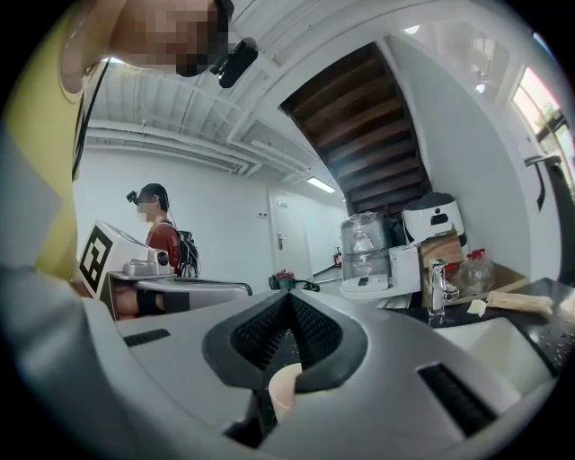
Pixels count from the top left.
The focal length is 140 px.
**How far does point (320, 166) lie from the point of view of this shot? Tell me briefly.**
Point (320, 166) appears at a camera distance of 3.03 m.

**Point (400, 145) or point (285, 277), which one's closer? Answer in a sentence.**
When point (285, 277) and point (400, 145) are compared by distance to the camera, the closer is point (400, 145).

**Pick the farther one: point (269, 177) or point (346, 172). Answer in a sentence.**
When point (269, 177) and point (346, 172) are compared by camera distance, the farther is point (269, 177).

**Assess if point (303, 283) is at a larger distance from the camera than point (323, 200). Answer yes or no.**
No

